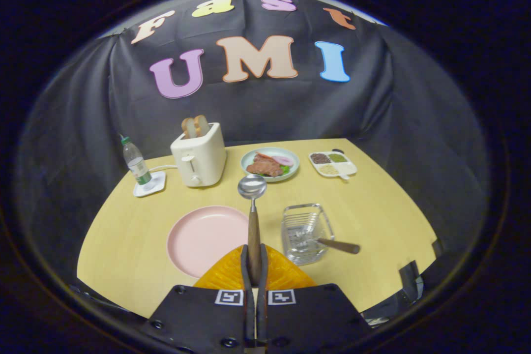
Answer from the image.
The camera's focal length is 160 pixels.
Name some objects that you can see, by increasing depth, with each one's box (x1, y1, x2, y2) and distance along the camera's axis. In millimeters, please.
clear glass container: [282, 204, 334, 266]; 318 mm
pink plate: [167, 206, 248, 278]; 344 mm
plastic bottle: [121, 137, 152, 185]; 415 mm
white toaster: [170, 122, 226, 187]; 429 mm
bread slice: [181, 118, 197, 139]; 446 mm
bread slice: [194, 115, 209, 137]; 460 mm
white divided dish: [308, 151, 357, 179]; 498 mm
cooked meat: [246, 153, 283, 177]; 518 mm
white coaster: [133, 171, 166, 197]; 531 mm
light blue plate: [240, 147, 299, 182]; 591 mm

